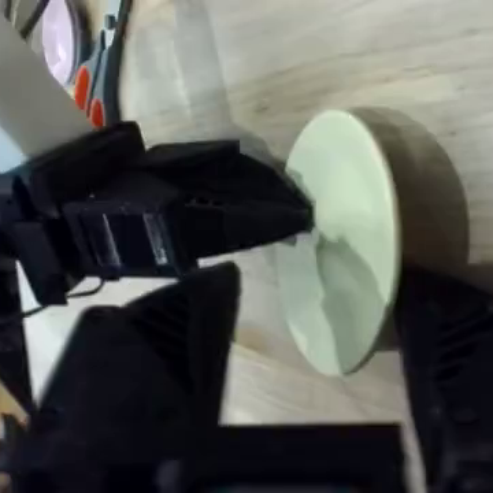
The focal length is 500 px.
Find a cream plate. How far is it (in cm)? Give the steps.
Location: (340, 262)
Endpoints: (338, 111), (338, 374)
Span in pixels = 374 - 111 = 263 px
Actual span ≈ 11.1 cm
Depth = focal length × actual span / span in pixels = 500 × 11.1 / 263 = 21.1 cm
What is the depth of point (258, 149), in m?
0.29
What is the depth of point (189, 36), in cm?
32.5
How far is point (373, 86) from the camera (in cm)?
22.0
